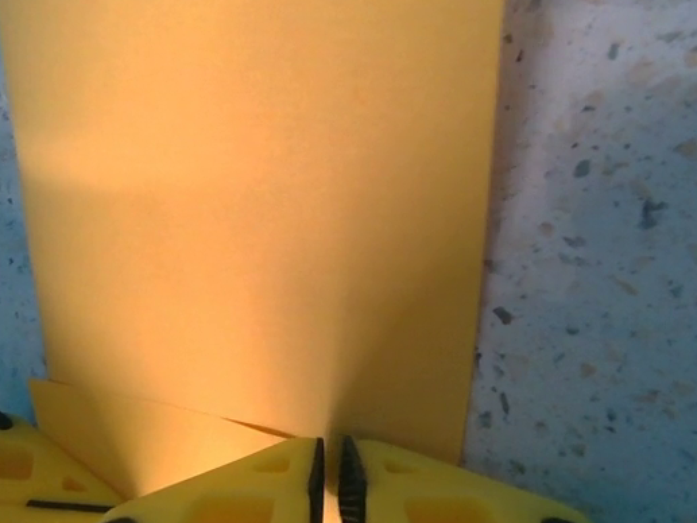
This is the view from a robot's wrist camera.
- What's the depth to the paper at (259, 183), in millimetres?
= 92
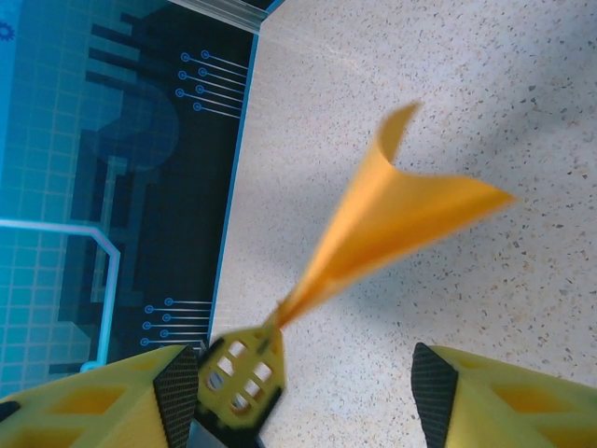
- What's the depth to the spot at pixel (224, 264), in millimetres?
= 772
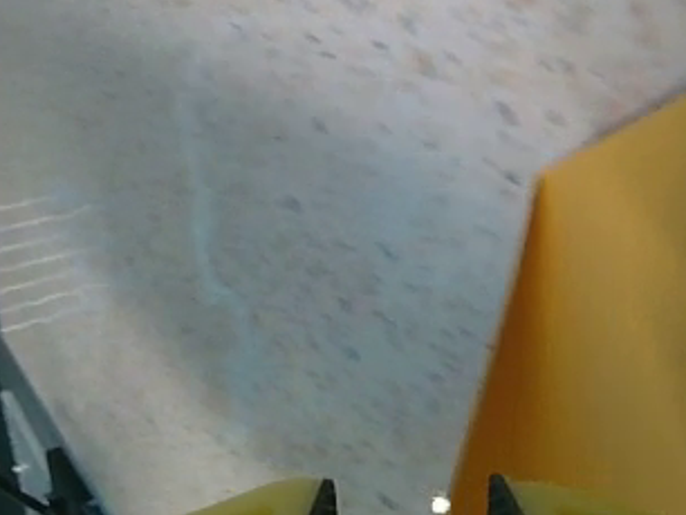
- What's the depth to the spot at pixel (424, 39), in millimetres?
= 155
